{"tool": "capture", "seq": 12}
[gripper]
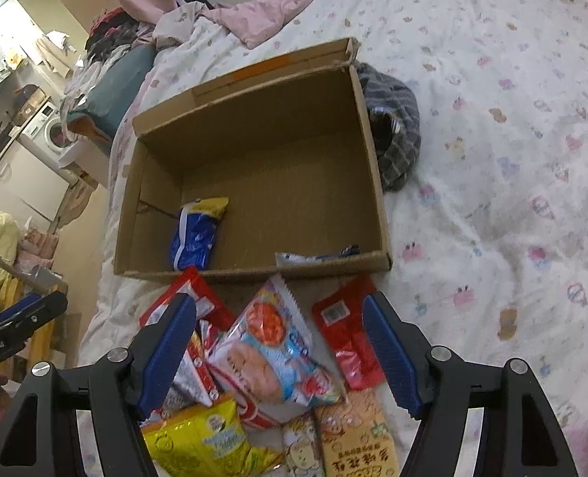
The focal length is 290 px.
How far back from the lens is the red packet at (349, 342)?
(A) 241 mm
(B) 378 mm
A
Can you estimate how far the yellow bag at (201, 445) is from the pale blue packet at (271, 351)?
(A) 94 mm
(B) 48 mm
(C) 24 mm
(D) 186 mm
A
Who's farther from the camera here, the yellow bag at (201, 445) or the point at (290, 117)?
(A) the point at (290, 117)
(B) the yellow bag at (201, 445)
A
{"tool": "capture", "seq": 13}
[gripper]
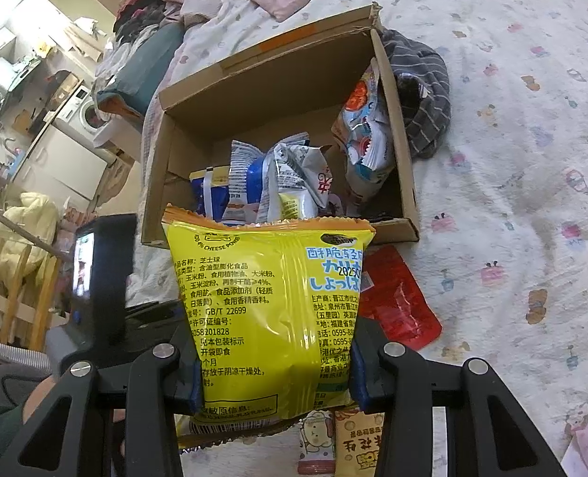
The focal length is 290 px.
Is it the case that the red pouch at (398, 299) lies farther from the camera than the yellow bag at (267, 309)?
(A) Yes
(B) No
A
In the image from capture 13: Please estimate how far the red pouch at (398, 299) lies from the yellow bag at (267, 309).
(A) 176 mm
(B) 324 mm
A
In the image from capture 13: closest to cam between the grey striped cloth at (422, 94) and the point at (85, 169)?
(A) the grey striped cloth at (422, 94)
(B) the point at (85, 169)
A
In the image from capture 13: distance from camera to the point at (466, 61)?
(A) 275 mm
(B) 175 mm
A
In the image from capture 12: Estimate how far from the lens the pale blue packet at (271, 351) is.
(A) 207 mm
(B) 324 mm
A
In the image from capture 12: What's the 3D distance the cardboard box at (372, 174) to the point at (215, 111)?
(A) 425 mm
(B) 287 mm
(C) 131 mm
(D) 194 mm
D
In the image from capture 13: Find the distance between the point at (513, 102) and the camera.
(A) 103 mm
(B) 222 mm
B
